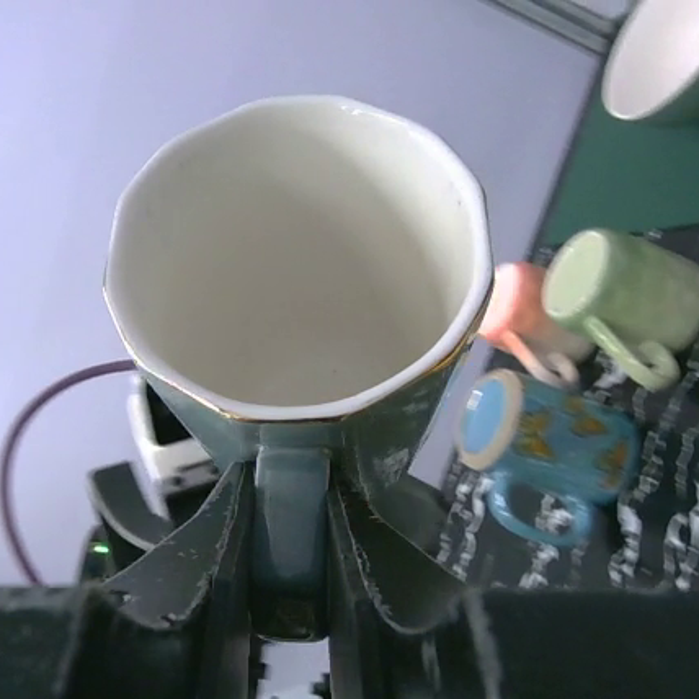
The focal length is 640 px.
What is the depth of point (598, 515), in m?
0.51
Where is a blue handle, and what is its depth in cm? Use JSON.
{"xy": [582, 510], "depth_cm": 50.6}
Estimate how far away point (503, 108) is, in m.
0.78
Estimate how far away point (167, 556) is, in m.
0.09
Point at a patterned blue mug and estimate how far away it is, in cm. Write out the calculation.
Location: (536, 433)
Endpoints: (457, 428), (618, 492)
Span in pixels = √((618 − 457)² + (492 − 428)²) = 173 px
True span ≈ 13.2 cm
Distance from the camera = focal length × true span / span in pixels = 640 × 13.2 / 173 = 48.8 cm
